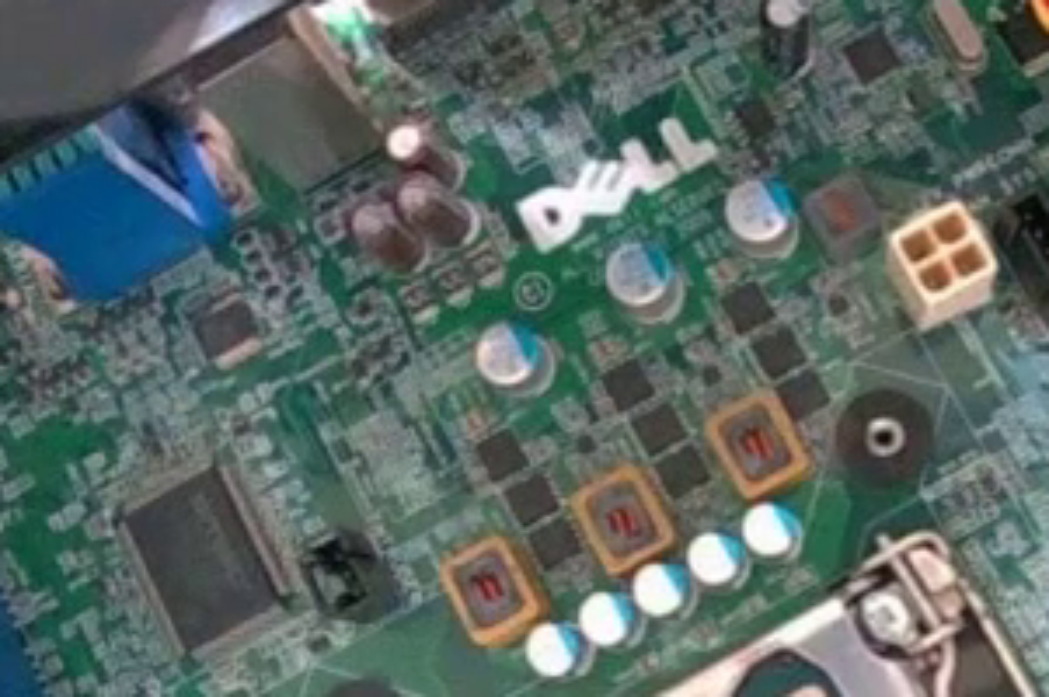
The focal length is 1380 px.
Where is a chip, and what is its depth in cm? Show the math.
Position in the image: (203, 559)
Opposite edges: (167, 487), (244, 639)
Size in pixels = √((244 - 167)² + (639 - 487)²) = 170 px
Real size ≈ 2.2 cm
Distance from the camera = focal length × real size / size in pixels = 1380 × 2.2 / 170 = 17.9 cm
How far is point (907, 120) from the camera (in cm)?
17.7
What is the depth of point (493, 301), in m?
0.18
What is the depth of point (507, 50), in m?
0.18
